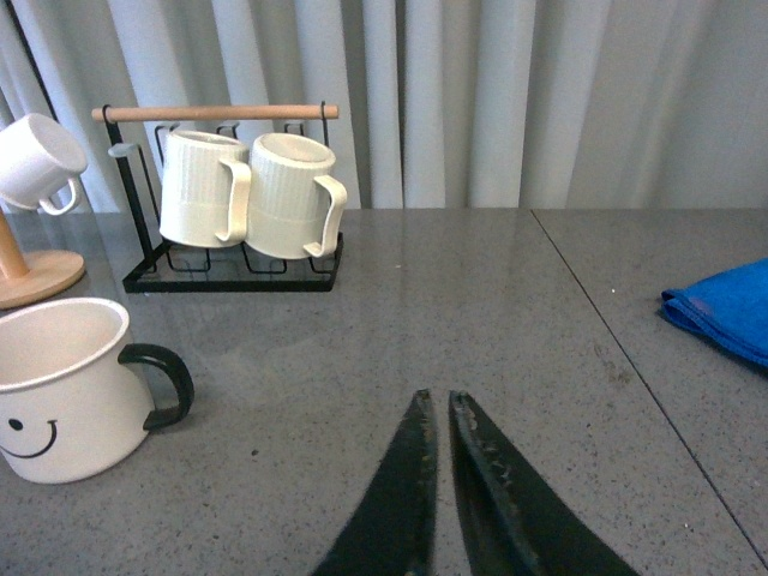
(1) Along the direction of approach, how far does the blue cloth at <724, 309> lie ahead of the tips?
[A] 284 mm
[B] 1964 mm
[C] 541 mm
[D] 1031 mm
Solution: A
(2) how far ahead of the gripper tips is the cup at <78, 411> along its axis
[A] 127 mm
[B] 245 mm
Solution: A
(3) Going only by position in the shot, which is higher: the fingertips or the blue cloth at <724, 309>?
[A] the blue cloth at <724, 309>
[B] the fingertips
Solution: A
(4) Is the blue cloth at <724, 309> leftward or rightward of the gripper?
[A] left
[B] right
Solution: B
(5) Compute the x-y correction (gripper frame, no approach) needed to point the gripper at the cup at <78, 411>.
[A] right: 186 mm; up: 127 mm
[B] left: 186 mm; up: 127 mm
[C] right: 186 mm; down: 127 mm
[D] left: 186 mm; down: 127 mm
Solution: D
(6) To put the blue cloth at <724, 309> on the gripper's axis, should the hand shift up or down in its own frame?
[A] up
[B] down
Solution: B
